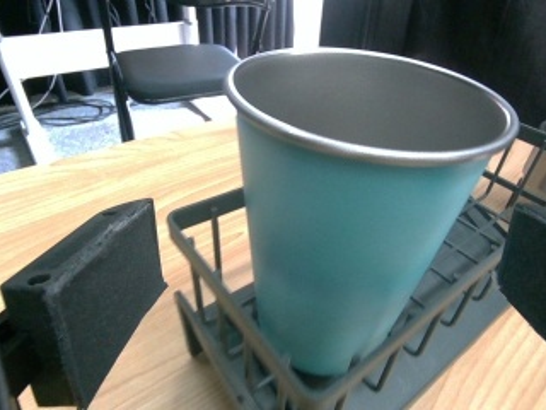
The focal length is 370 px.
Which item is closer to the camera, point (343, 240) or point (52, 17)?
point (343, 240)

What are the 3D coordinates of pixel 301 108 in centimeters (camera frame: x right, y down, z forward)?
(1.1, -3.8, 14.5)

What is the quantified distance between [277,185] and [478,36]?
52.70 inches

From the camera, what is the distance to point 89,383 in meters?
0.068

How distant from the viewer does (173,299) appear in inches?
9.45

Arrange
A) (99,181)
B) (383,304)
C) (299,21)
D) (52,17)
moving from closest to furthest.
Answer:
(383,304) → (99,181) → (52,17) → (299,21)

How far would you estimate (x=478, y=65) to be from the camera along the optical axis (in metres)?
1.165

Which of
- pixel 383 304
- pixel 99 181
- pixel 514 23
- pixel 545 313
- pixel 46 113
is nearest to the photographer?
pixel 545 313

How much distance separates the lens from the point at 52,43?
144.1 centimetres

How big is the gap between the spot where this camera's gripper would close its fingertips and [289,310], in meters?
0.039

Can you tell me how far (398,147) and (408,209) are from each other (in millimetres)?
63

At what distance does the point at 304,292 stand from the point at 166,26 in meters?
1.723

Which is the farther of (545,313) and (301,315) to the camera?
(301,315)

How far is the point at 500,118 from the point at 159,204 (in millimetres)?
270

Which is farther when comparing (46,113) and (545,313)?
(46,113)

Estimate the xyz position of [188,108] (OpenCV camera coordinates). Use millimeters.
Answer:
(-432, -497, 1928)

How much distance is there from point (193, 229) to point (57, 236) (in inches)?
3.92

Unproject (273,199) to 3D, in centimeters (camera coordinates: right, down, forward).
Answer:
(0.0, -0.2, 10.5)

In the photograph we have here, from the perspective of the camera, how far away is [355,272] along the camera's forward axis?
0.107m

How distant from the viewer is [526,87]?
1066mm

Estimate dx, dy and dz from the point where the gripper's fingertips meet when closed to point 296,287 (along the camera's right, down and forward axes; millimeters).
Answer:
(-9, 21, 9)

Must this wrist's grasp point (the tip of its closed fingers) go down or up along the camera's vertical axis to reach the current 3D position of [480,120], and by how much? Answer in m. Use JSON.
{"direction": "up", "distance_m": 0.034}

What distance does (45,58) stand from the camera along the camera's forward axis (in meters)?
1.460

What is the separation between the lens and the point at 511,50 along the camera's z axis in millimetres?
1071

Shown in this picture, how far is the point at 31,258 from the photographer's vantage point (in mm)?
265

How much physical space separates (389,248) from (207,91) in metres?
1.011

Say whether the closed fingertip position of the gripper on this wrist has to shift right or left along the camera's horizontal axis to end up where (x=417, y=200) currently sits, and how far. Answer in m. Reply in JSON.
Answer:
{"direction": "right", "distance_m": 0.019}
